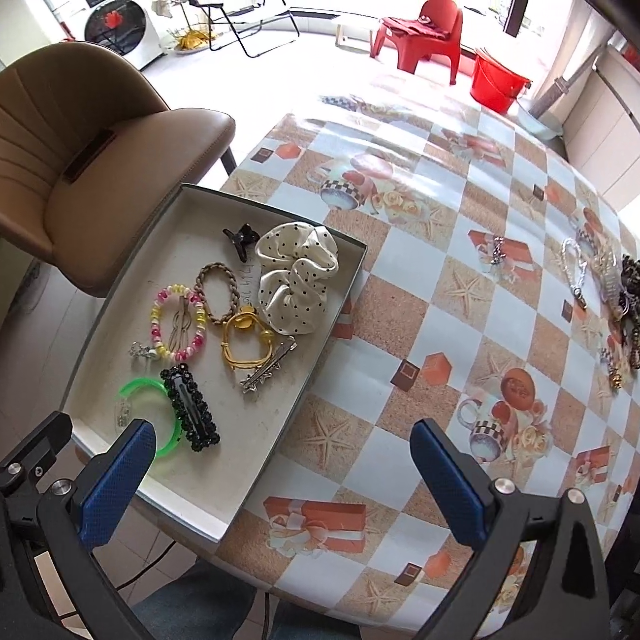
(1) Suppose a haze effect is added that grows stronger toward the top of the picture; which of the black studded hair clip near (244, 236) or the black beaded barrette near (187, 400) looks hazier?
Solution: the black studded hair clip
(2) If the black beaded barrette were nudged slightly to the right from the camera's view, would the black beaded barrette and the white dotted scrunchie end up further apart or closer together?
Solution: closer together
(3) If this photo were flipped top to bottom, would the black beaded barrette appear to the right or left of the white dotted scrunchie?
Solution: left
(4) Reading the photo row by row from the top, which of the white dotted scrunchie or the silver clip near (261, 374) would you reach first?
Solution: the white dotted scrunchie
